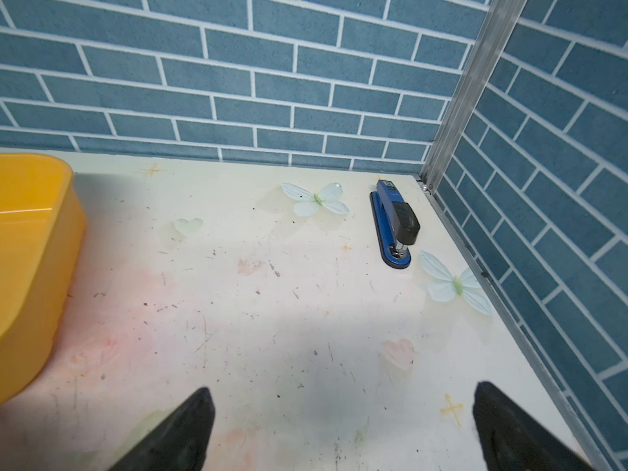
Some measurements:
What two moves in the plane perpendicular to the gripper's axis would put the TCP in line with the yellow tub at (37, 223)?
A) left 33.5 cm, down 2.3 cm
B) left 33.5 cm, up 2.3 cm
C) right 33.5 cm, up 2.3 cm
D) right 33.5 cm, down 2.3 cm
A
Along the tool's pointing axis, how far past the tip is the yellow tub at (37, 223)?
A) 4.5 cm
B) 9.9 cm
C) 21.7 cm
C
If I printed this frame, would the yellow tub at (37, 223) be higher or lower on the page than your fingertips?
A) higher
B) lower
A
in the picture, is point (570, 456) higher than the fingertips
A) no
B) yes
A
